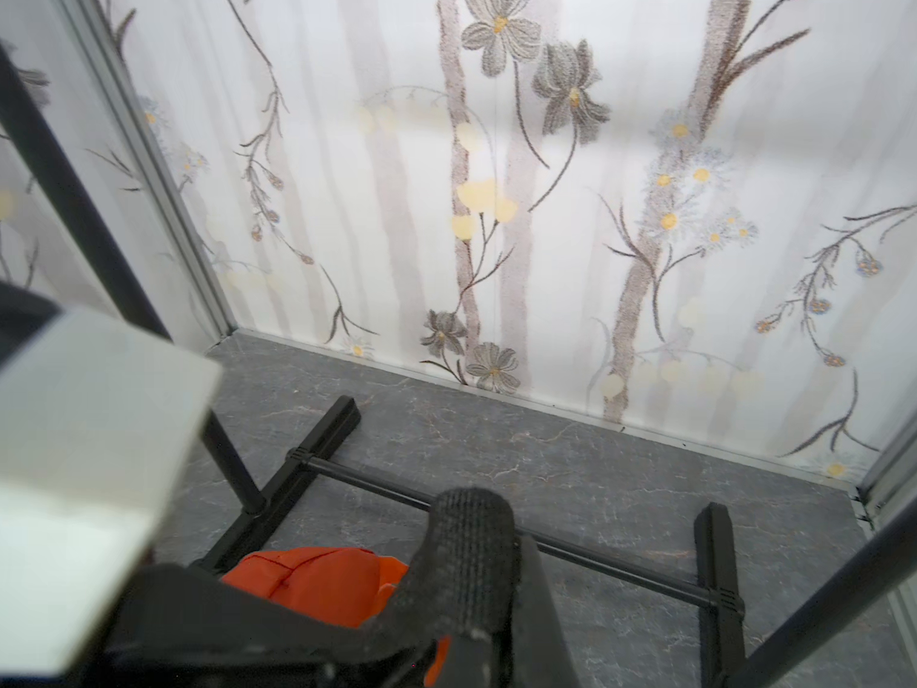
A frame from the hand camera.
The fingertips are 16.6 inches off the floor.
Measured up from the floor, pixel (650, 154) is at 15.6 inches.
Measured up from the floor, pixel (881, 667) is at 0.0 inches.
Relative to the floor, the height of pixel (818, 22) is 20.4 inches.
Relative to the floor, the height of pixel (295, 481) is 1.0 inches.
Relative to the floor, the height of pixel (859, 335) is 8.5 inches.
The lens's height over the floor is 20.4 inches.
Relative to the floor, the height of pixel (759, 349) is 6.7 inches.
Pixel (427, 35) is 19.7 inches above the floor.
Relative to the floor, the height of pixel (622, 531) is 0.0 inches.
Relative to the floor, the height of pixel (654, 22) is 20.3 inches.
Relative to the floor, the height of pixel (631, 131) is 16.5 inches.
